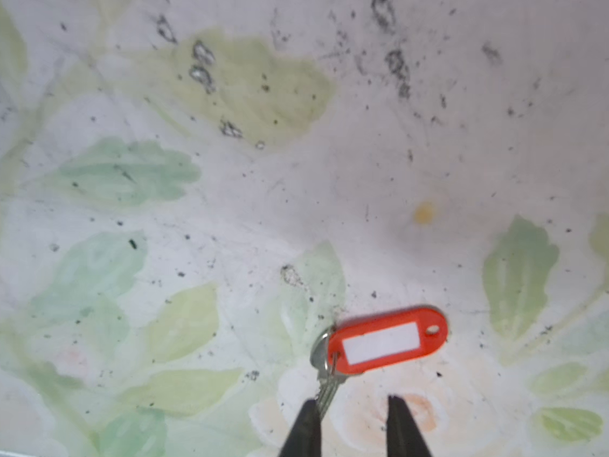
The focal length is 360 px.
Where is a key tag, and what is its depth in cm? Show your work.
Location: (393, 337)
Edge pixels: (327, 352), (447, 328)
Size in the image = √((447 − 327)² + (352 − 328)²) = 122 px
True size ≈ 4.8 cm
Distance from the camera = focal length × true size / size in the image = 360 × 4.8 / 122 = 14.2 cm
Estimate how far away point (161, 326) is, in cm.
13.9
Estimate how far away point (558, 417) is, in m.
0.170
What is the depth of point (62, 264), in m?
0.125
